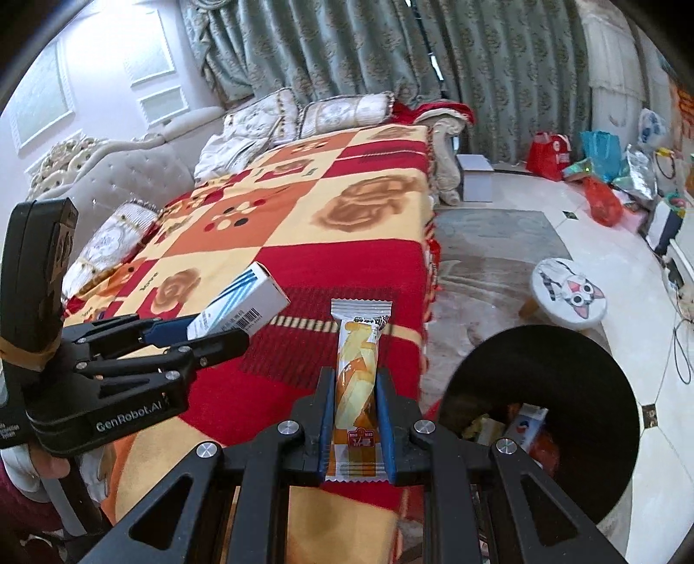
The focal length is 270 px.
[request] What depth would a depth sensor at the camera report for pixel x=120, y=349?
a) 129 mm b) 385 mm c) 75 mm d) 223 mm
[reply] a
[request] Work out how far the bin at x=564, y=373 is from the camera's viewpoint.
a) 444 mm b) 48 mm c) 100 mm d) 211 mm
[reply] d
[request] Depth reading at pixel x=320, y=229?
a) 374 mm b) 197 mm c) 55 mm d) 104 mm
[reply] a
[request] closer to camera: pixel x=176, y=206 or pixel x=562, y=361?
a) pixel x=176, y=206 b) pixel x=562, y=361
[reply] b
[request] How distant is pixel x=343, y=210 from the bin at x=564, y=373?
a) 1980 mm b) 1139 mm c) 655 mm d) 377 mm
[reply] d
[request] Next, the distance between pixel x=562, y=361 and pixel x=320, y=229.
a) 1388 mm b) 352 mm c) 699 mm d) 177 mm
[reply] b
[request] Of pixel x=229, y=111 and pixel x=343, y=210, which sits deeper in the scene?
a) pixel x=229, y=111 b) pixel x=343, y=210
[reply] a
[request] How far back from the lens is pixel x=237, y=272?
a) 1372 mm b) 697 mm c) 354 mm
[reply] c
